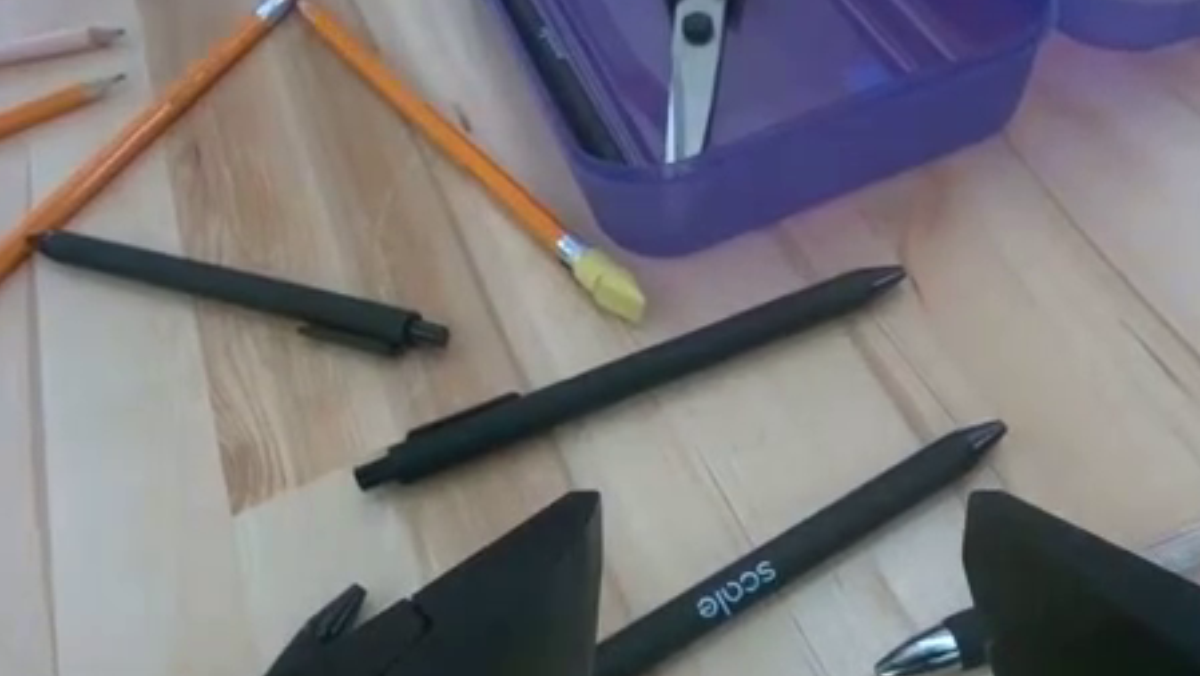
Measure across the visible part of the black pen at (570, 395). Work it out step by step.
Physical size ≈ 14.4 cm
Edges: (356, 477), (900, 270)
Apparent size = √((900 - 356)² + (477 - 270)²) = 582 px
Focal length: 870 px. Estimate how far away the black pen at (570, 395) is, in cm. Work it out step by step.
Distance from the camera = focal length · physical size / apparent size = 870 · 14.4 / 582 = 21.5 cm
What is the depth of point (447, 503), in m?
0.208
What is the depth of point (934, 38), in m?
0.274
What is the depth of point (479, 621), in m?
0.070
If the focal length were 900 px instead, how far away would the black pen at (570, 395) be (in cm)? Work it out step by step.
Distance from the camera = focal length · physical size / apparent size = 900 · 14.4 / 582 = 22.3 cm
